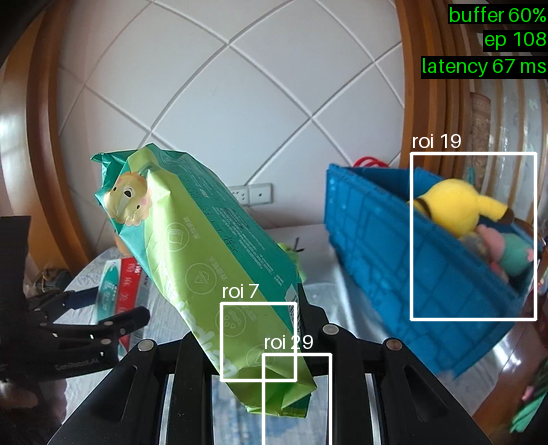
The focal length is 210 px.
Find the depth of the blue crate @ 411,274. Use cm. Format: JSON {"result_cm": 29.6}
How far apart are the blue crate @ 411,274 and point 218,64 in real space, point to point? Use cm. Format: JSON {"result_cm": 81.8}
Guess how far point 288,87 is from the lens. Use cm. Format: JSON {"result_cm": 63.2}
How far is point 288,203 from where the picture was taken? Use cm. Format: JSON {"result_cm": 86.6}
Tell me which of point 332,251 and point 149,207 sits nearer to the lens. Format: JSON {"result": "point 149,207"}
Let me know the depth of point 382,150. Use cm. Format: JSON {"result_cm": 81.6}
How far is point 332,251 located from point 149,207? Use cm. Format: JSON {"result_cm": 68.5}
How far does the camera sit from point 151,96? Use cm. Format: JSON {"result_cm": 54.8}
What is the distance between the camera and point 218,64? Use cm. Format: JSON {"result_cm": 54.3}
